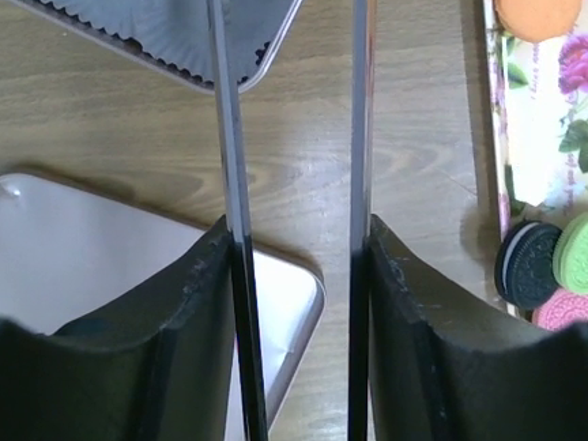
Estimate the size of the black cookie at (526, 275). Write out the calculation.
Actual size ≈ 4.4 cm
Endpoints: (524, 308), (530, 222)
Apparent size = √((530 - 524)² + (308 - 222)²) = 86 px
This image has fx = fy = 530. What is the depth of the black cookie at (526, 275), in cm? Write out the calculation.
Distance from the camera = focal length · actual size / apparent size = 530 · 4.4 / 86 = 27.1 cm
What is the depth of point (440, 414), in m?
0.062
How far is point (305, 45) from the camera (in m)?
0.257
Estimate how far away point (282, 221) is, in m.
0.284
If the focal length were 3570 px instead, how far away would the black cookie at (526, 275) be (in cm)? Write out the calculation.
Distance from the camera = focal length · actual size / apparent size = 3570 · 4.4 / 86 = 182.7 cm
